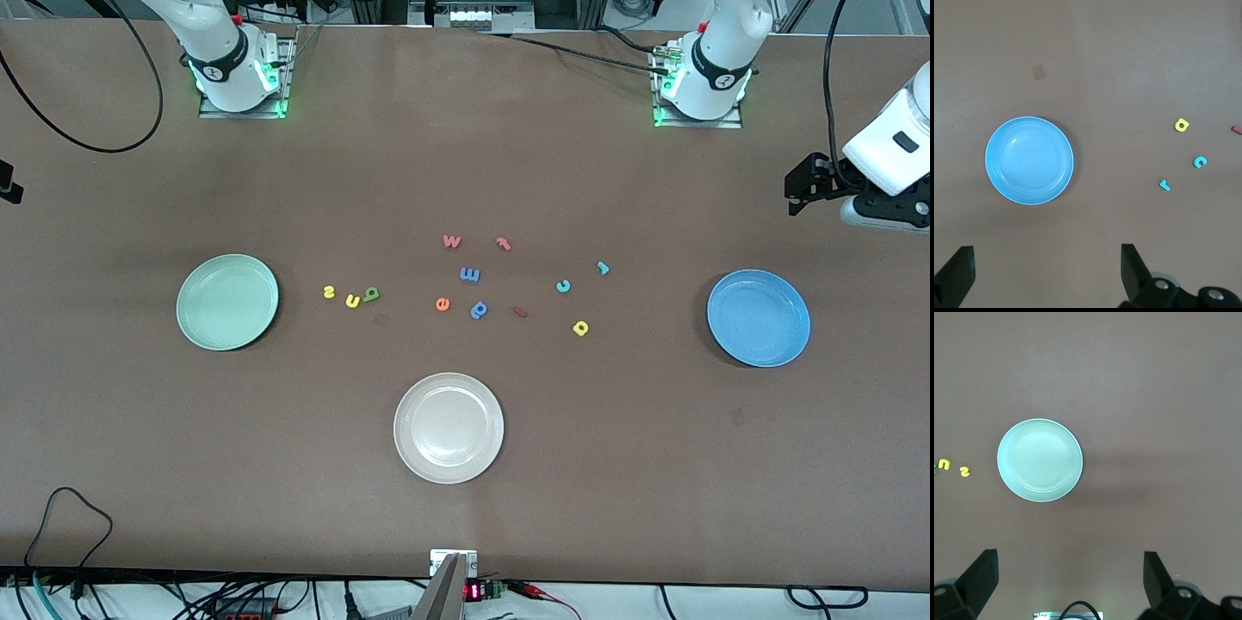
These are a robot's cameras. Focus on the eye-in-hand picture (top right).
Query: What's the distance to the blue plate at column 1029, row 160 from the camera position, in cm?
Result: About 56.8cm from the camera.
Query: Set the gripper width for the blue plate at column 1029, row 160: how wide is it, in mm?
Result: It's about 200mm across.
